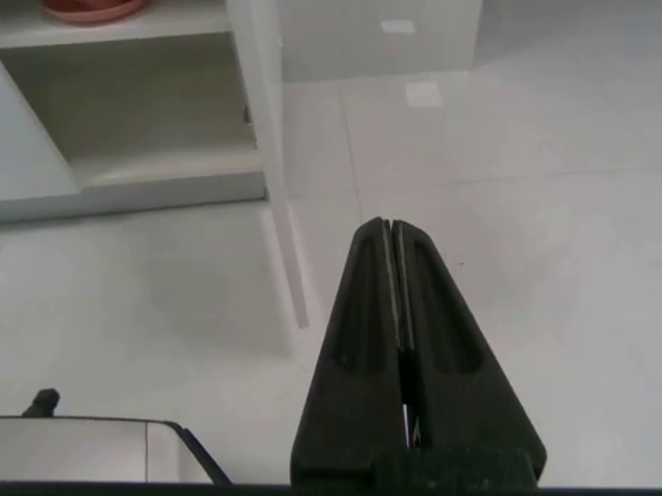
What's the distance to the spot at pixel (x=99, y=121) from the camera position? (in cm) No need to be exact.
105
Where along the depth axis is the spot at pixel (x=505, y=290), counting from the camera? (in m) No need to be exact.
0.87
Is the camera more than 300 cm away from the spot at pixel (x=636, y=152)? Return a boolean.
False
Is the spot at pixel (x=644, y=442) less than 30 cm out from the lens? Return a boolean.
False
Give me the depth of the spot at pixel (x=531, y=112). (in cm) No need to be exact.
123
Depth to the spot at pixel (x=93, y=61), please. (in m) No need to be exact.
1.22
